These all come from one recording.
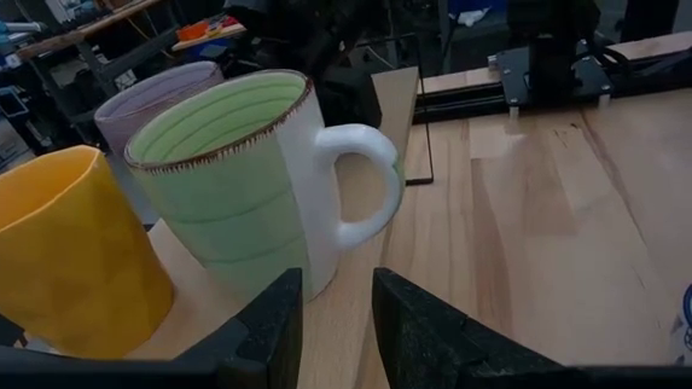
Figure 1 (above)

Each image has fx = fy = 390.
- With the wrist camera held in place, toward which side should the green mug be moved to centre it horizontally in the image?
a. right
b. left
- a.
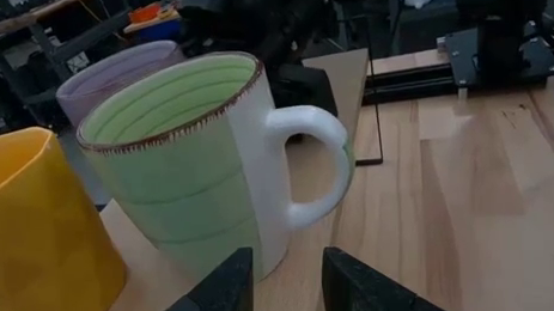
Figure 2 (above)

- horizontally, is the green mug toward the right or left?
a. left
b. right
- a.
